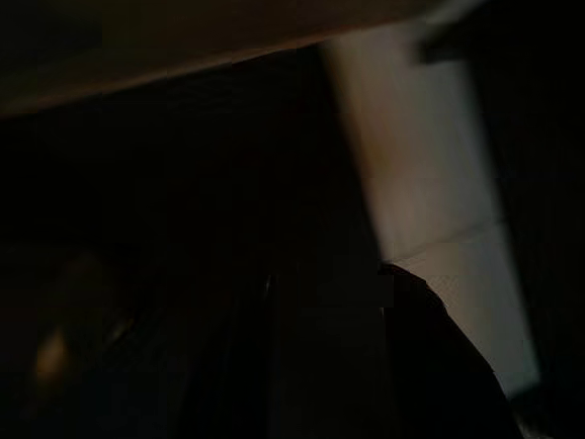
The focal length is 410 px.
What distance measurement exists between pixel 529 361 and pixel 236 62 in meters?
0.74

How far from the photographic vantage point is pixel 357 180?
2.118 ft

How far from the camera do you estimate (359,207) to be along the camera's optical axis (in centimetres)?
64.2

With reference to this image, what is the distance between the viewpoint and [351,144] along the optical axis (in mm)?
648

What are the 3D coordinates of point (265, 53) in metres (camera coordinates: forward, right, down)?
(0.600, -0.040, -0.244)

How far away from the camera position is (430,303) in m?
0.10

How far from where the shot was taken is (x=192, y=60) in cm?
54.9

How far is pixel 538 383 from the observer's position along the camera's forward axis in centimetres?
76.3

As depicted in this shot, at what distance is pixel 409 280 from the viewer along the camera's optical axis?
0.10 metres

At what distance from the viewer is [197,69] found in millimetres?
583

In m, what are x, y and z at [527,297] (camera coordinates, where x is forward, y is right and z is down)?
(0.748, 0.433, 0.144)

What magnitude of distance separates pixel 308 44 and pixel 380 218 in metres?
0.29

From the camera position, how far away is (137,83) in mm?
561

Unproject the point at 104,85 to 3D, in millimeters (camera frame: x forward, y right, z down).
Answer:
(536, -245, -175)
